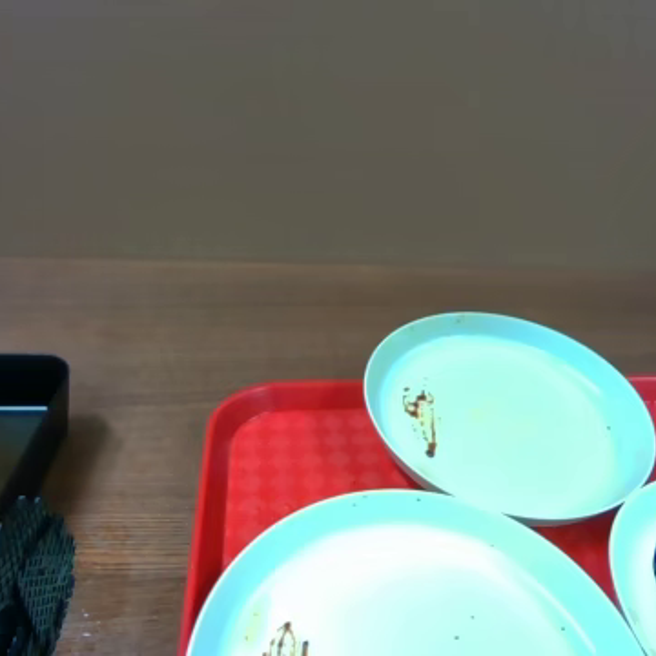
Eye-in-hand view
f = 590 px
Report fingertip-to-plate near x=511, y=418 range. 31.8 centimetres
